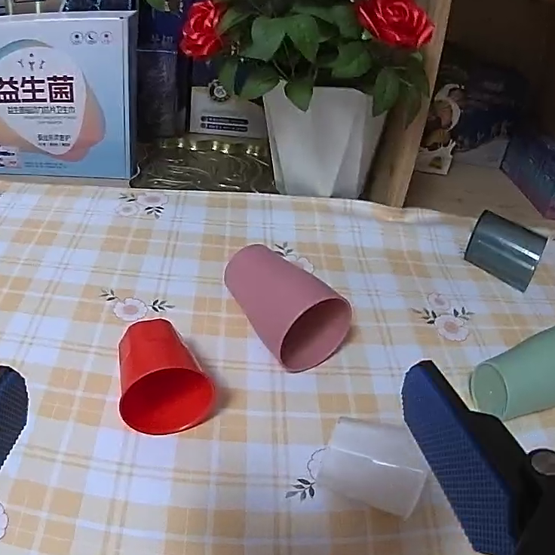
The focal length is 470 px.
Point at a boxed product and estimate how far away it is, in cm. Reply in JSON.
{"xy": [41, 87], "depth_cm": 59.6}
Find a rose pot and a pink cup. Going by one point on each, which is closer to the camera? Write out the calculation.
Rose pot: pixel (326, 145), depth ≈ 54.4 cm
Pink cup: pixel (259, 285), depth ≈ 37.8 cm
Comparison: 37.8 < 54.4
Closer to the camera: pink cup
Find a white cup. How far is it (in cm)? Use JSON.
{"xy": [375, 465], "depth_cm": 24.8}
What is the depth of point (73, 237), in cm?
50.2
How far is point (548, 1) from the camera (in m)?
0.516
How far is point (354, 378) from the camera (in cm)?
36.2
